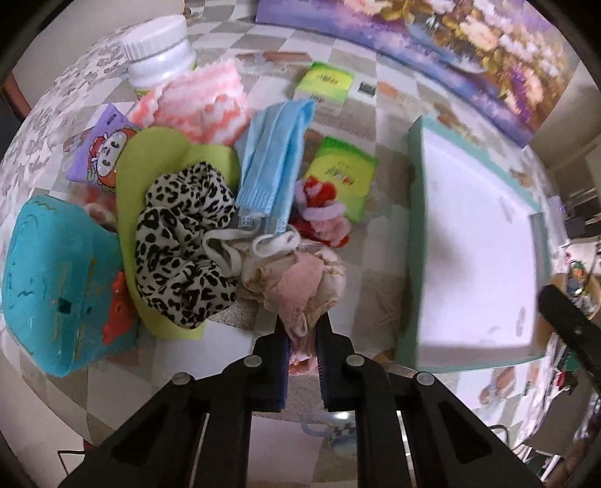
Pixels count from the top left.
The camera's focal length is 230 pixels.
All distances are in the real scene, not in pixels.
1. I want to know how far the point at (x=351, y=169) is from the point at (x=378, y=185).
~4.3cm
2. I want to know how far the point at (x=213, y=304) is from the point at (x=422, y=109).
~32.4cm
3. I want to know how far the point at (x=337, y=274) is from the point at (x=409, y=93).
~29.3cm
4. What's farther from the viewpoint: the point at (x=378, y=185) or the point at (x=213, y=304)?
the point at (x=378, y=185)
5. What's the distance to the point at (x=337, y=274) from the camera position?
~12.0cm
